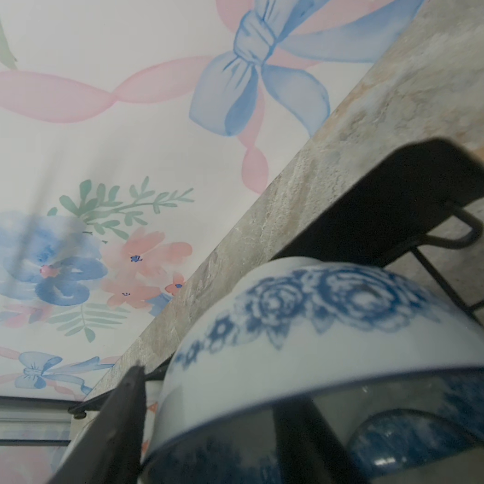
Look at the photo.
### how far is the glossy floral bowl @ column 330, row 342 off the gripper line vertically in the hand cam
Up 34 mm.

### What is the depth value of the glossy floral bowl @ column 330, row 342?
66 mm.

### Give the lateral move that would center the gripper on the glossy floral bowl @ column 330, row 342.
Right 27 mm.

